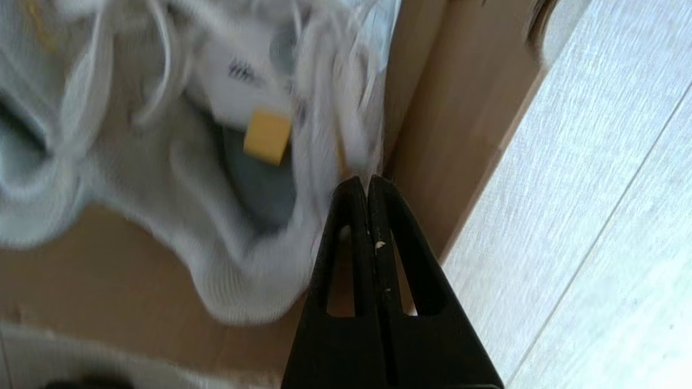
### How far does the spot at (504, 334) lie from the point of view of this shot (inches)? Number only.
12.9

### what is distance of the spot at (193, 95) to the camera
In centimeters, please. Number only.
17.3

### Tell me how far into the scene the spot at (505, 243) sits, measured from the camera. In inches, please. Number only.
11.4

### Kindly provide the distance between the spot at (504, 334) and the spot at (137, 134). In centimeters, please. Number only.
29.9

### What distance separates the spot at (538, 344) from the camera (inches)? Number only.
13.1

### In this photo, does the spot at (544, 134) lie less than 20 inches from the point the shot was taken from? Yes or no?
yes

